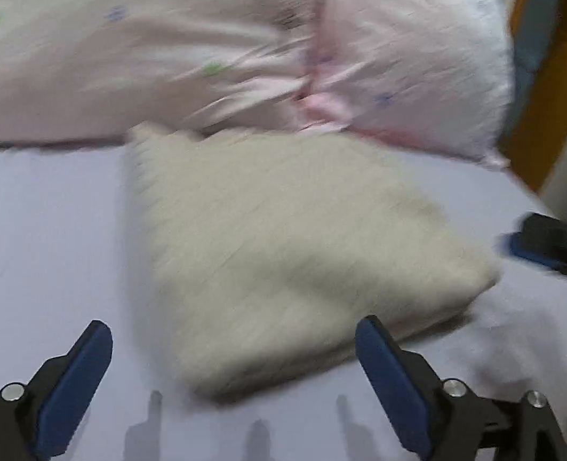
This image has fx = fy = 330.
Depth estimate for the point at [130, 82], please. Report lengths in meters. 0.267 m.
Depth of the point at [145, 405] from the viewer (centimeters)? 13.9 cm.
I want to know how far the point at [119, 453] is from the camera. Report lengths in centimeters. 11.6 cm.
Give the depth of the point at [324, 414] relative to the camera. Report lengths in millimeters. 162 mm.
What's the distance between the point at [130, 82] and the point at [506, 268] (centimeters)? 43.3 cm.
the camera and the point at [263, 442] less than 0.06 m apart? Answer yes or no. No.
